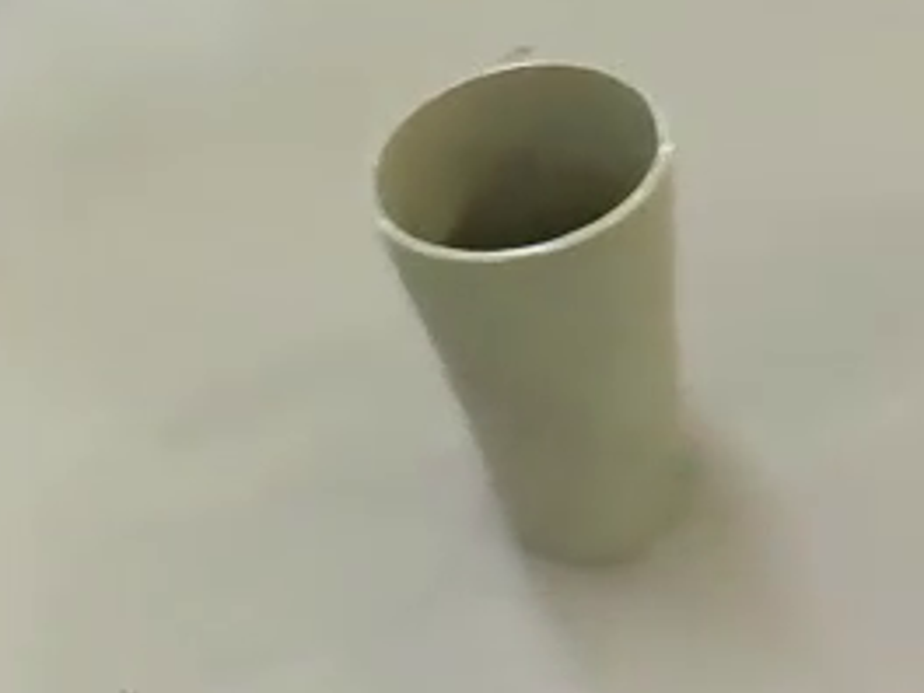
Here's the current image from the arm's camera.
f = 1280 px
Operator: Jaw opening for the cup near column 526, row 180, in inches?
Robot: The real width of the cup near column 526, row 180 is roughly 2.8 in.
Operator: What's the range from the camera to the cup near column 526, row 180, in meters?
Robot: Along the camera's viewing axis, the cup near column 526, row 180 is 0.399 m out.
